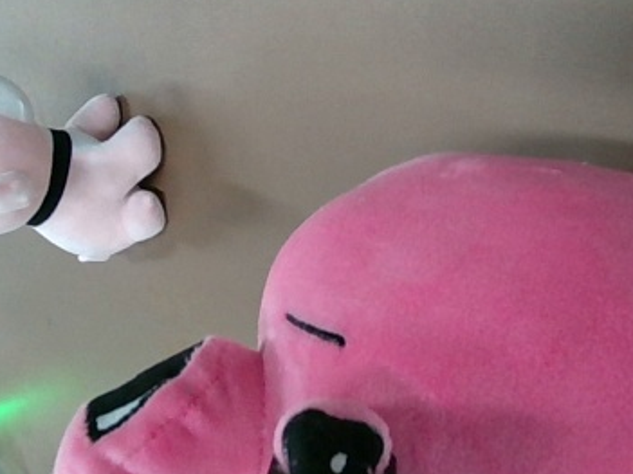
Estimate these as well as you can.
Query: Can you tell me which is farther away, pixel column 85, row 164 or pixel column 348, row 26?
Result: pixel column 85, row 164
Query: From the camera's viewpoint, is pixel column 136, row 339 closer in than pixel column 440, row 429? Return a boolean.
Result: False
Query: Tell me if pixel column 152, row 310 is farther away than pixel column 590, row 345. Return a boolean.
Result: True
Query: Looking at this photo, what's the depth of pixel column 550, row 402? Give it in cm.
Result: 16.4
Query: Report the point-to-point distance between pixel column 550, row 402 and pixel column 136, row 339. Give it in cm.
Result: 53.5
